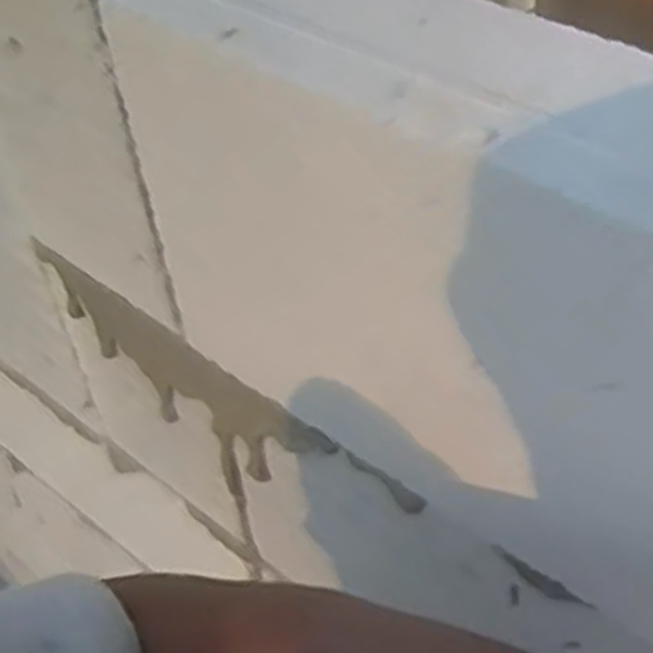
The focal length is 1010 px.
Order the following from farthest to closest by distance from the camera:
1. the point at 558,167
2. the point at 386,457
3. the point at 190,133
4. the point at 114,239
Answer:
the point at 114,239 > the point at 386,457 > the point at 190,133 > the point at 558,167

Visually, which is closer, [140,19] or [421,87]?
[421,87]

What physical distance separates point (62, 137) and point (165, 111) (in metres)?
0.09

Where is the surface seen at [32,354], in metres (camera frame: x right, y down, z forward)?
(-0.211, 0.020, 0.730)

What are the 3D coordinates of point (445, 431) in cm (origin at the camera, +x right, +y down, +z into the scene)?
(4.6, 4.0, 39.1)

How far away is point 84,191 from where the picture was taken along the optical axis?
0.49 meters

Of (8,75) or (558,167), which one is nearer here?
(558,167)

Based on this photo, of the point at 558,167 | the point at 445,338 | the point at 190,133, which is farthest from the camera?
the point at 190,133

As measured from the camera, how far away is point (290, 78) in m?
0.33

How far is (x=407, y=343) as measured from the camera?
1.207ft

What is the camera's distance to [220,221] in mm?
417

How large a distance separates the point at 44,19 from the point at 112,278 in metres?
0.15

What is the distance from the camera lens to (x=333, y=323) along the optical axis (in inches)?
15.58

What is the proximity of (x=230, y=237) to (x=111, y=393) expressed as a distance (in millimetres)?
276

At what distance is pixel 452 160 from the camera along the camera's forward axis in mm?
296

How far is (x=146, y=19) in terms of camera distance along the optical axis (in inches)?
14.21

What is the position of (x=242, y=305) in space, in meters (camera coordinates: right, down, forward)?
(-0.037, -0.009, 0.448)

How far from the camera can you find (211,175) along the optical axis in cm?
39.6

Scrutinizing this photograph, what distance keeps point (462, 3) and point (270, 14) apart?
2.67 inches

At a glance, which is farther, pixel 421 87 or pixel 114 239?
pixel 114 239

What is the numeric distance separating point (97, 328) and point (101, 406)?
0.11 m

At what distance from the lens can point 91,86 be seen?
0.41 m

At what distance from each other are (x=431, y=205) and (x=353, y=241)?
45 millimetres
